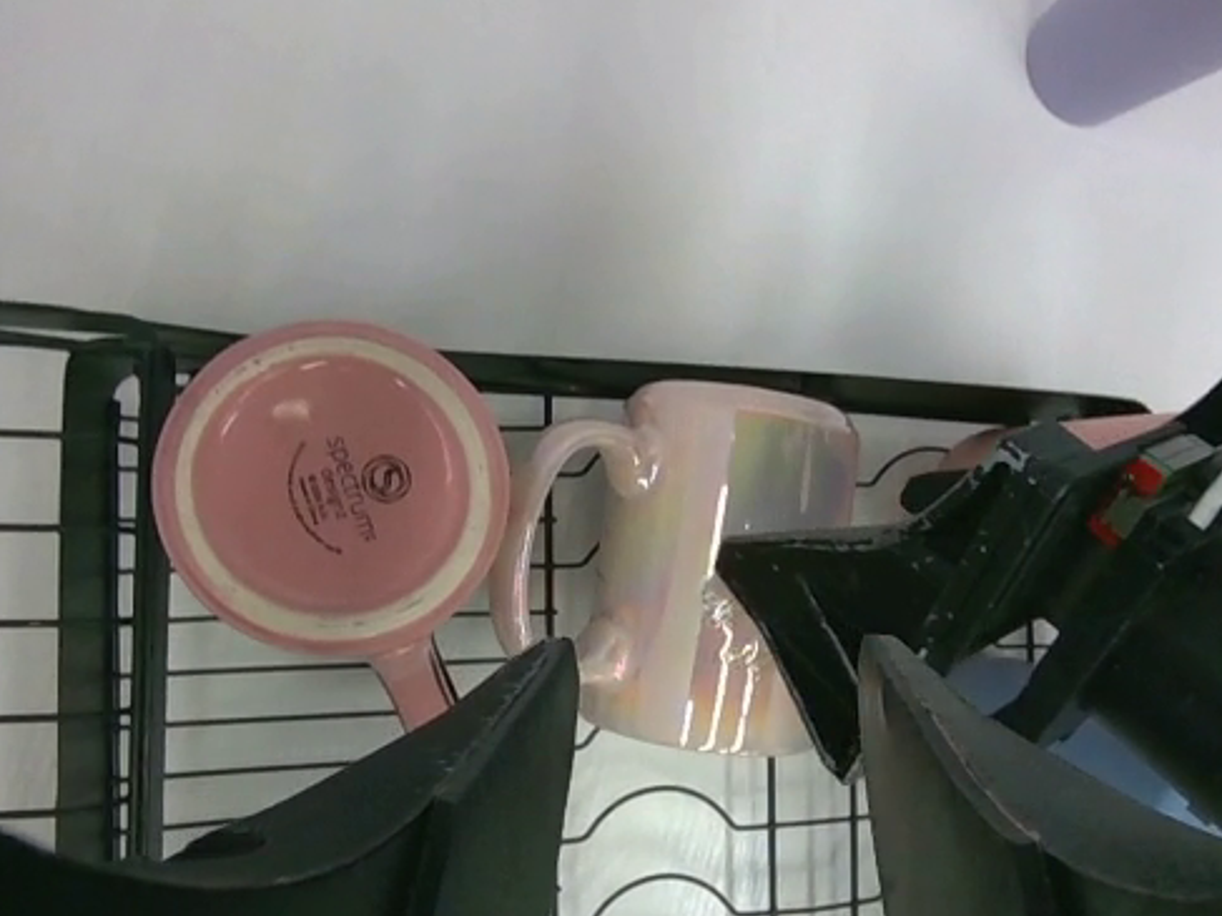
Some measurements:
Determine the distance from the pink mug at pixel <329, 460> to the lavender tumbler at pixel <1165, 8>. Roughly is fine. 38 centimeters
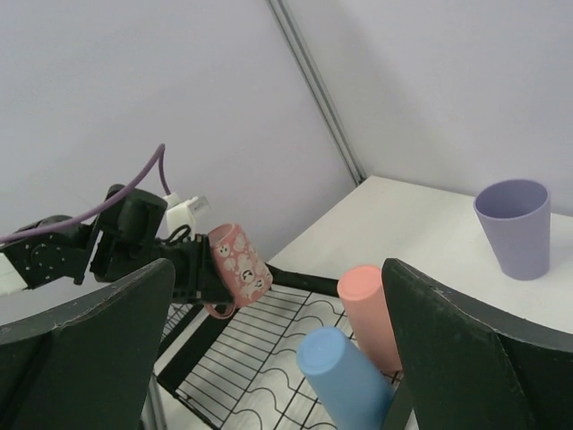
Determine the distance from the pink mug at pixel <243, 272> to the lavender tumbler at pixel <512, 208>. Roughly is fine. 40 centimeters
